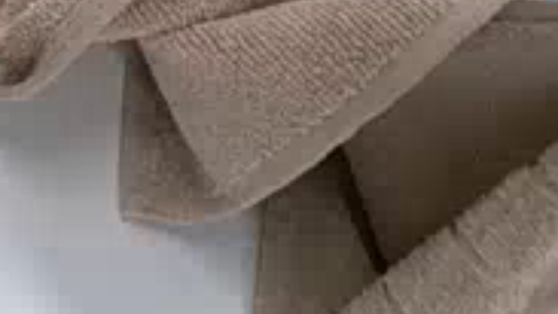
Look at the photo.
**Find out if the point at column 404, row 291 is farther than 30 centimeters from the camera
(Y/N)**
N

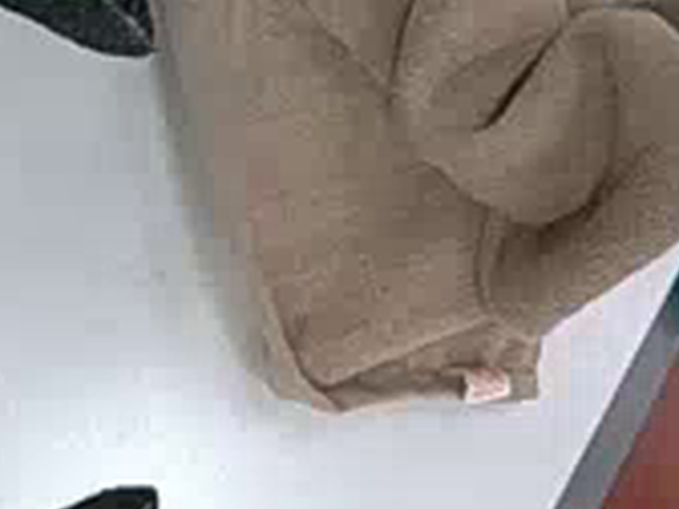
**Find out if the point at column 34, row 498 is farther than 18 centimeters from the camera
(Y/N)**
Y

